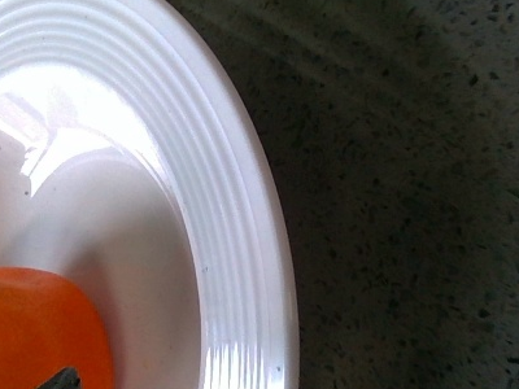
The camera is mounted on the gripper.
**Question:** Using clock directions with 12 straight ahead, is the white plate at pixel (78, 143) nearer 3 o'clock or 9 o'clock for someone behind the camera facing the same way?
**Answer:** 9 o'clock.

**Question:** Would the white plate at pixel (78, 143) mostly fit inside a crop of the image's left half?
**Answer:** Yes.

